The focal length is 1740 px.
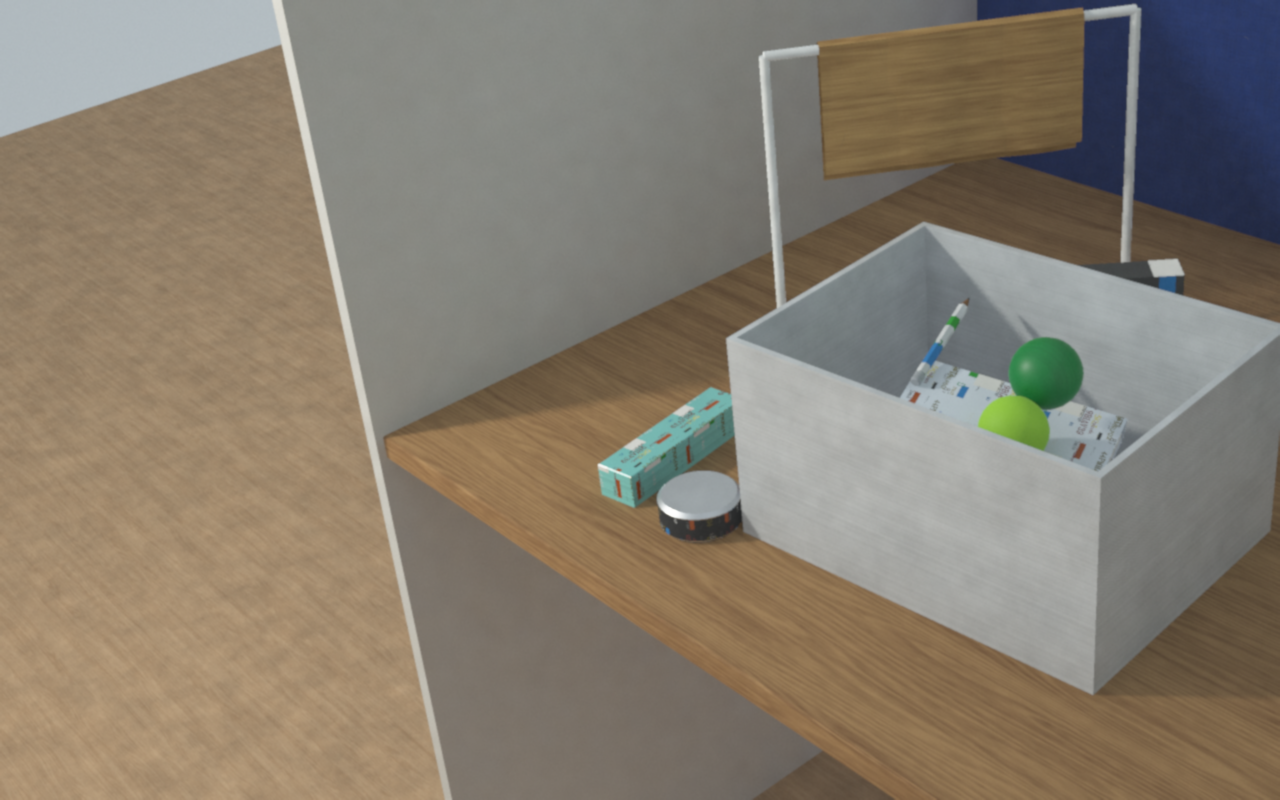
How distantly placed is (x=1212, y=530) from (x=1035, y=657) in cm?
20.3

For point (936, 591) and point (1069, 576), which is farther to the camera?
point (936, 591)

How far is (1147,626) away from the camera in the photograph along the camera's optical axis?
4.959ft

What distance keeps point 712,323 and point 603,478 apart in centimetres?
38.2

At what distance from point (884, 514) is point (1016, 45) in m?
0.545

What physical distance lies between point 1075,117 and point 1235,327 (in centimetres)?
36.3

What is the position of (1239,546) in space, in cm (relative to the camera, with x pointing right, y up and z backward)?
(55.2, -13.5, -160.4)

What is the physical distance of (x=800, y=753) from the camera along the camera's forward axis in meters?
2.699

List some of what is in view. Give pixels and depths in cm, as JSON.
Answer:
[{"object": "box", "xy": [668, 448], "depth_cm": 181.1}, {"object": "can", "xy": [700, 506], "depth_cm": 171.8}]

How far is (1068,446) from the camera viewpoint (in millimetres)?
1602

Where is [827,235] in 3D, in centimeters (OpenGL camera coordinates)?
(24.7, 21.7, -229.7)

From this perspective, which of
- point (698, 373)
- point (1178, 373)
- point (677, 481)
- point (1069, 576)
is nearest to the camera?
point (1069, 576)

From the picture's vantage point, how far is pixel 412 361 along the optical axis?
1.959m

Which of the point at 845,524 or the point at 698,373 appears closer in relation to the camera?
the point at 845,524

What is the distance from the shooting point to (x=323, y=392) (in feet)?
12.812

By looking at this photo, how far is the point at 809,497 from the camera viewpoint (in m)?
1.636

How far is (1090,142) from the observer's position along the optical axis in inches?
90.96

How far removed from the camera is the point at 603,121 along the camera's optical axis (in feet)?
6.624
